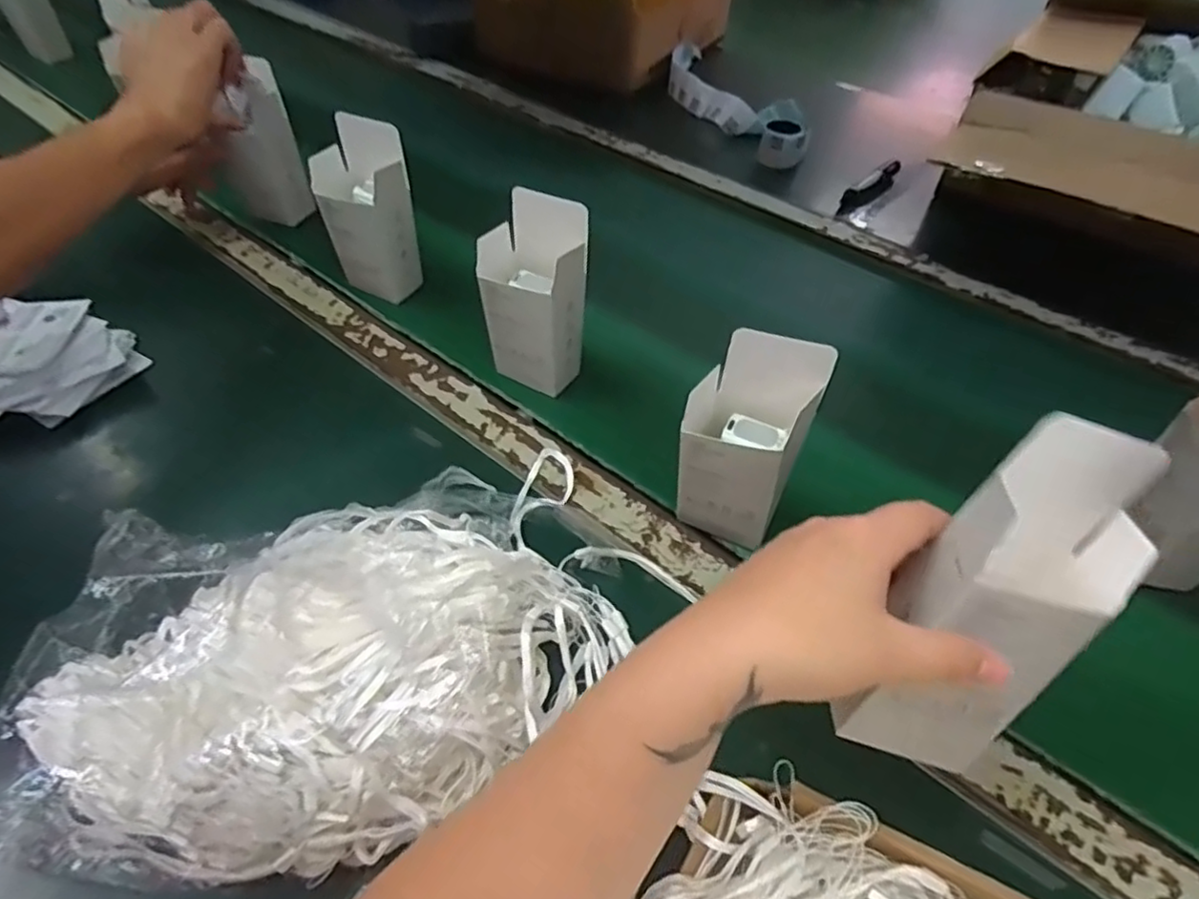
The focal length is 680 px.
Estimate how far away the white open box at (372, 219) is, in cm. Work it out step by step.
Edge pixels: (353, 113), (385, 300)
Physical size ≈ 17.0 cm
Apparent size = √((385 - 353)² + (300 - 113)²) = 190 px
Depth = focal length × physical size / apparent size = 680 × 17.0 / 190 = 60.8 cm
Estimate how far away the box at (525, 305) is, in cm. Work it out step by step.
Edge pixels: (537, 191), (524, 385)
Physical size ≈ 15.0 cm
Apparent size = √((537 - 524)² + (385 - 191)²) = 194 px
Depth = focal length × physical size / apparent size = 680 × 15.0 / 194 = 52.6 cm
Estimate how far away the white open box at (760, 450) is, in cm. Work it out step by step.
Edge pixels: (782, 336), (701, 531)
Physical size ≈ 13.3 cm
Apparent size = √((782 - 701)² + (531 - 336)²) = 211 px
Depth = focal length × physical size / apparent size = 680 × 13.3 / 211 = 42.9 cm
